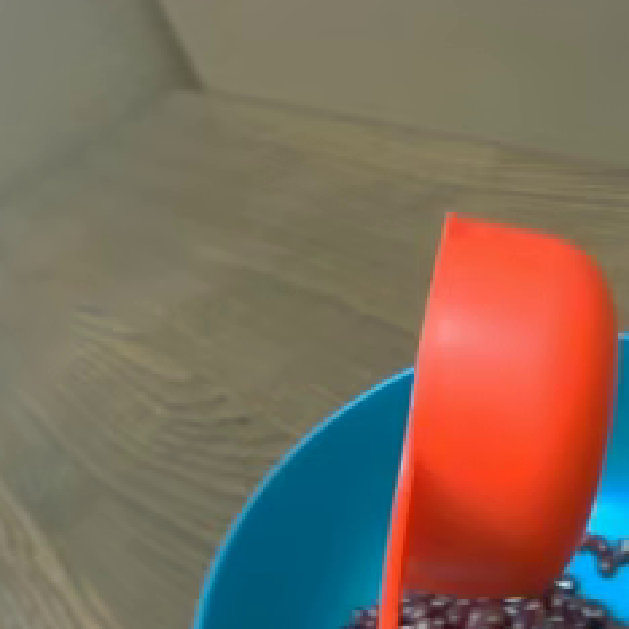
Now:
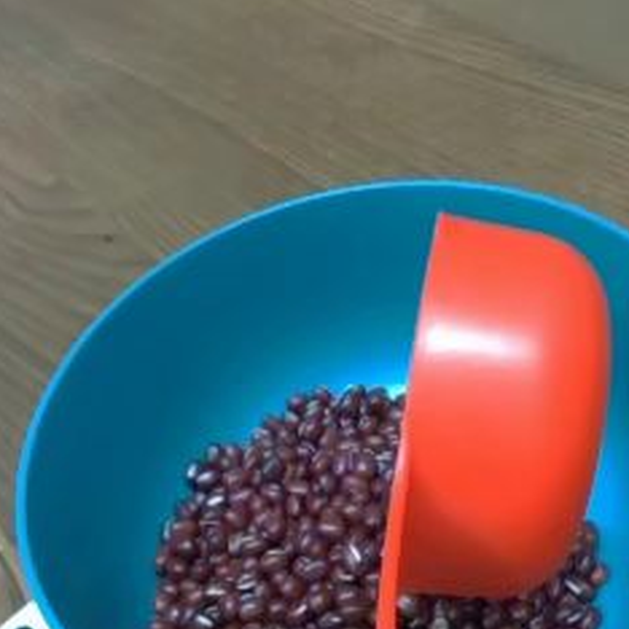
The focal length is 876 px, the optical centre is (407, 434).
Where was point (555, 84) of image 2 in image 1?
[627, 194]
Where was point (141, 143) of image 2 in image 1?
[260, 328]
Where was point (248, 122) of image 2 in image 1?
[351, 289]
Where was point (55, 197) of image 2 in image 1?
[194, 392]
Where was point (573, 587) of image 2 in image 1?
out of view
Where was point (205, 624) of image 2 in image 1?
out of view
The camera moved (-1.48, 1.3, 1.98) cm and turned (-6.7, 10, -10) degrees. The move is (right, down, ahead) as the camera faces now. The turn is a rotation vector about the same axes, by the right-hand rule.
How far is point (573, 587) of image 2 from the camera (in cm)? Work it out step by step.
In image 1: out of view, so can't triangulate
Estimated depth: about 22.8 cm
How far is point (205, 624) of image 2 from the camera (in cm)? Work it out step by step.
In image 1: out of view, so can't triangulate
Estimated depth: about 21.3 cm
